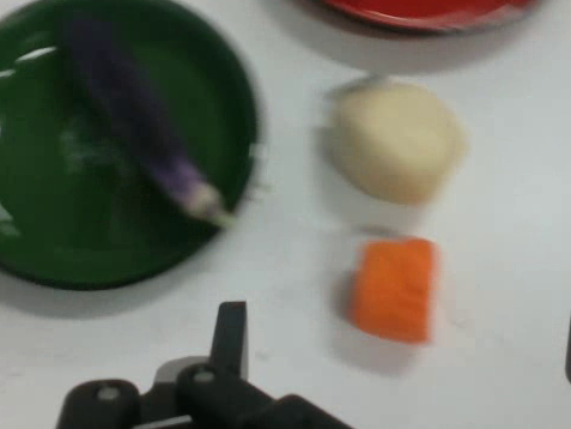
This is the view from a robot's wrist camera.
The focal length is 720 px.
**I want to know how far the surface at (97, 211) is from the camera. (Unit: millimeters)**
About 490 mm

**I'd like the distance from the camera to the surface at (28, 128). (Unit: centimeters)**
About 51.2 cm

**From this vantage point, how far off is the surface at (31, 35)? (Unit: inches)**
About 20.6 in

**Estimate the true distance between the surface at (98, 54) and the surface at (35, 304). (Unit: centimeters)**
About 17.1 cm

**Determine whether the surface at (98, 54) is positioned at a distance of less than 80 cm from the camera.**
Yes

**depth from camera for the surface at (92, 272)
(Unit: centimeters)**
About 45.9 cm

